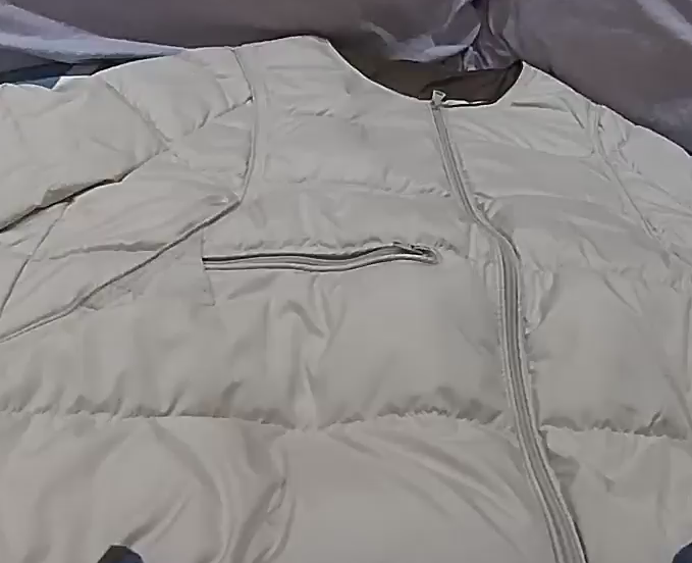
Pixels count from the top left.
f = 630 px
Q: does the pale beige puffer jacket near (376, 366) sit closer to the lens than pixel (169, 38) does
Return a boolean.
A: True
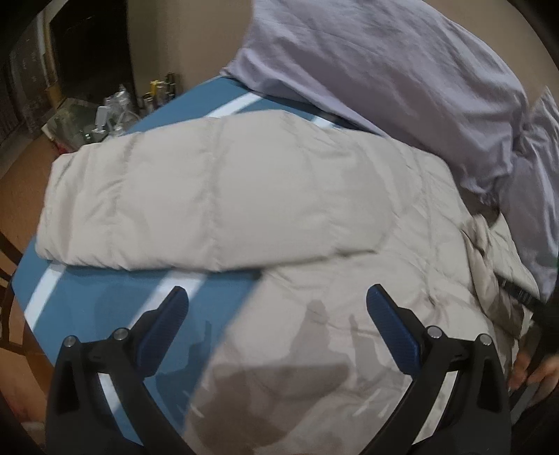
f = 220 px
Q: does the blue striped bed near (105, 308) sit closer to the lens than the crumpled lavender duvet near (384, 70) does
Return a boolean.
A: True
